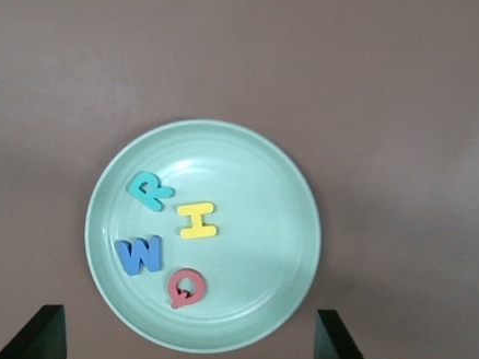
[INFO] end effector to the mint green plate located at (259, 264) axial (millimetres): 211
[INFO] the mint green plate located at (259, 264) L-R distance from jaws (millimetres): right: 47
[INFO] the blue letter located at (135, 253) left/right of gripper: left
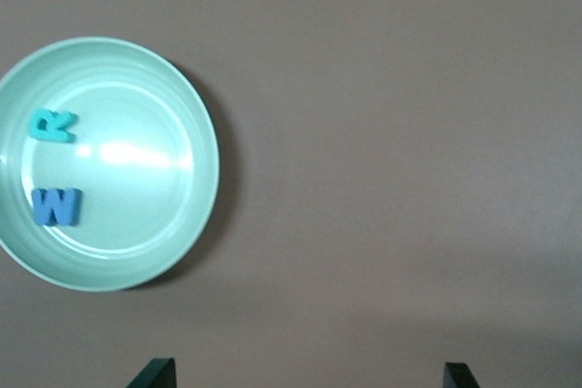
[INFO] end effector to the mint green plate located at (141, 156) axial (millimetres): 217
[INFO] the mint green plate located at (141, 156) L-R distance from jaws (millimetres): left: 153
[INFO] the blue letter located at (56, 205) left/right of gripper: left
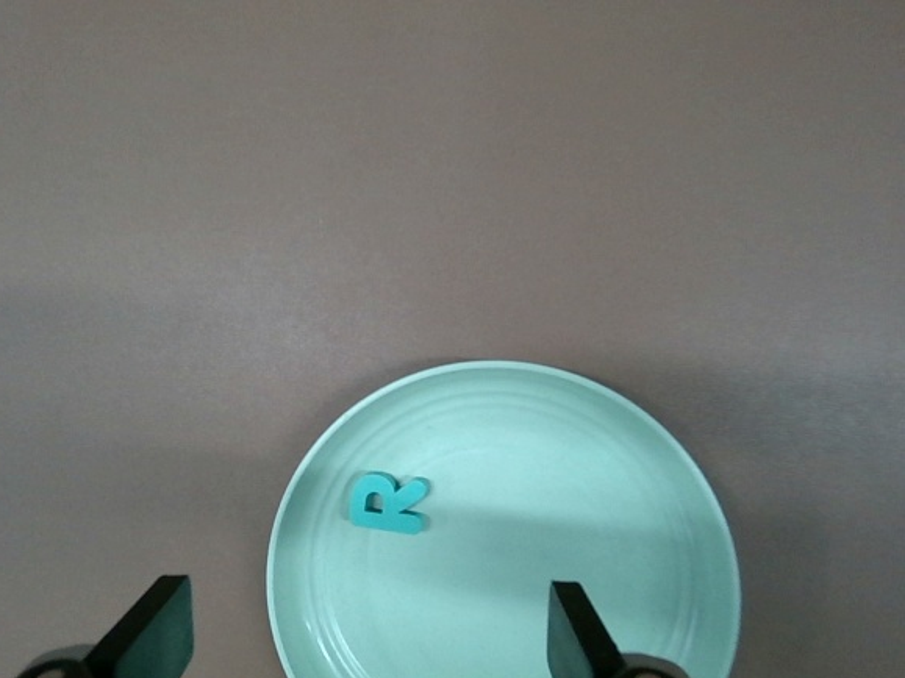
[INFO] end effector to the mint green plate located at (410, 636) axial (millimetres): 114
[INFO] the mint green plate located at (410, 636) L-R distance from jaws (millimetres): right: 10
